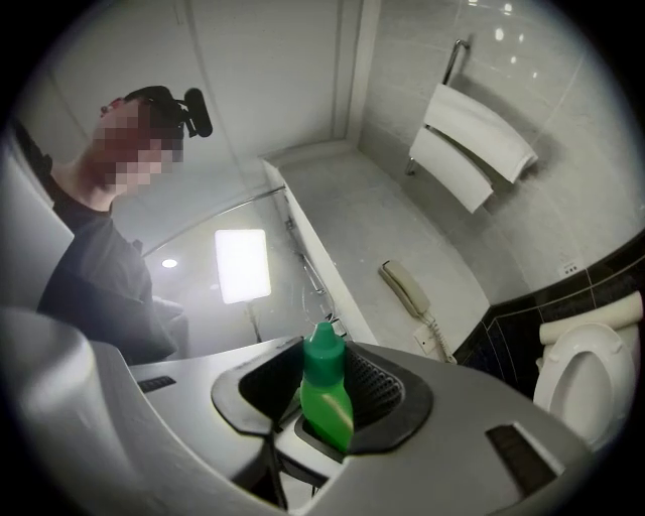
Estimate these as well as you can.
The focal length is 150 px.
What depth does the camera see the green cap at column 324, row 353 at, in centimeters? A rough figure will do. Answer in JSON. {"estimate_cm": 10}
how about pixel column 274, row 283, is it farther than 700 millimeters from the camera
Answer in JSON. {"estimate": true}
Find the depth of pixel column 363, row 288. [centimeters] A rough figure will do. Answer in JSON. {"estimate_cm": 53}
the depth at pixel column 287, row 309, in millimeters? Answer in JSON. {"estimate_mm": 1019}
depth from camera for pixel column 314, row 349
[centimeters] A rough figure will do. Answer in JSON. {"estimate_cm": 10}
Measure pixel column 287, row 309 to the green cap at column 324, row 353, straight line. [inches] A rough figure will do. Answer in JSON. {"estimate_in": 39}
